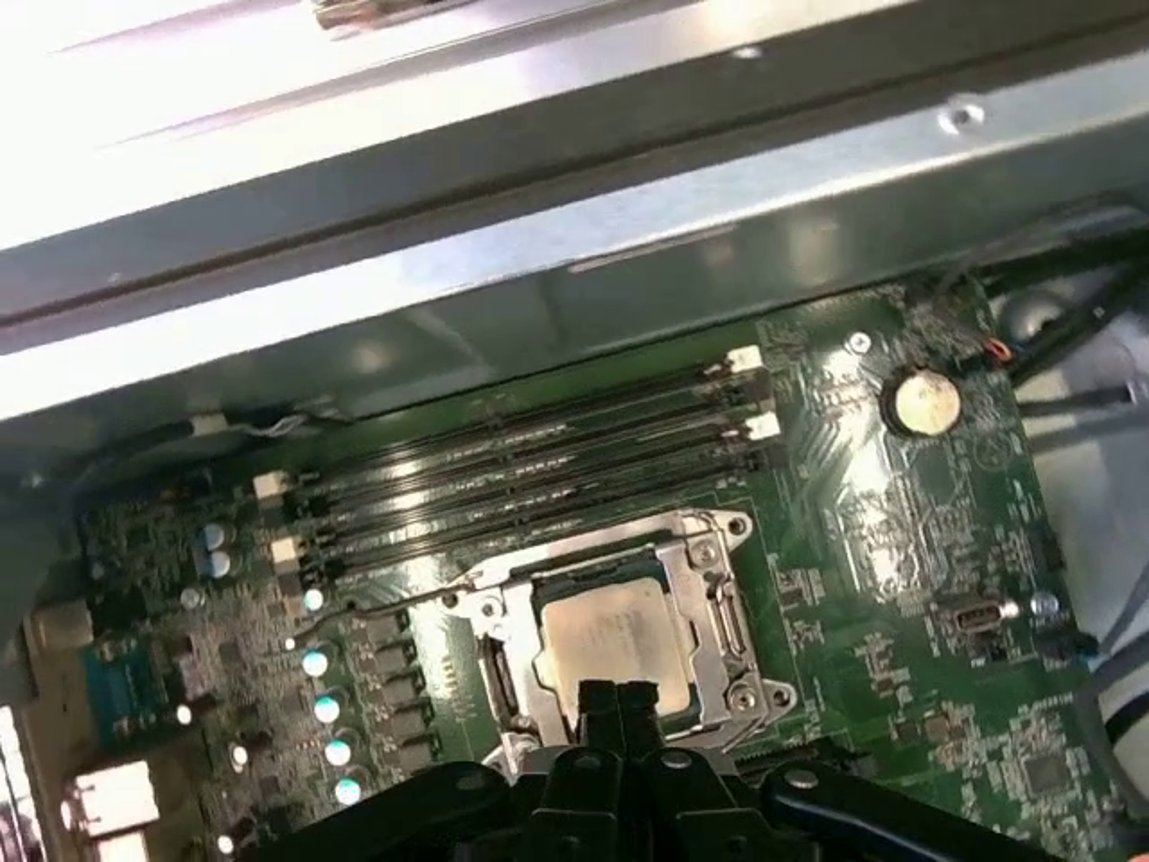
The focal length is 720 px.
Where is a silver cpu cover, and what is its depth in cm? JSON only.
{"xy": [632, 600], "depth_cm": 21.8}
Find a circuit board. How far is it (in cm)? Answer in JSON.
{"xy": [245, 570], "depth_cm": 23.0}
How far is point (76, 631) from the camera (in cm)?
20.6
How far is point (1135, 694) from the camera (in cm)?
23.1
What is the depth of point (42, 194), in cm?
26.0
